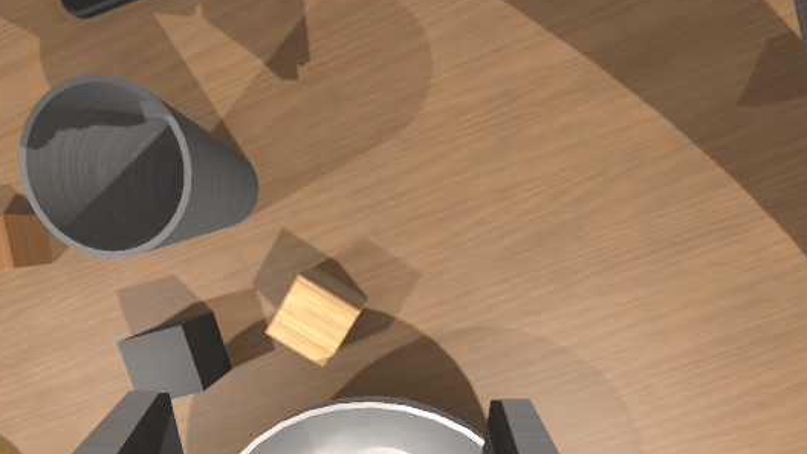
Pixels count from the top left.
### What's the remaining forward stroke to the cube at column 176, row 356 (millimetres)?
Close to 149 mm.

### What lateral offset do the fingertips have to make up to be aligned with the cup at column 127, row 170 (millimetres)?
Maybe 126 mm left.

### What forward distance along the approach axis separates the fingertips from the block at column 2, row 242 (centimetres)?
Something like 18.5 cm.

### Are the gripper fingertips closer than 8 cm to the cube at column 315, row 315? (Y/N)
N

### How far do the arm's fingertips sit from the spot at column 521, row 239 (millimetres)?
Roughly 218 mm.

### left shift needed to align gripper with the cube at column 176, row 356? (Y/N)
Y

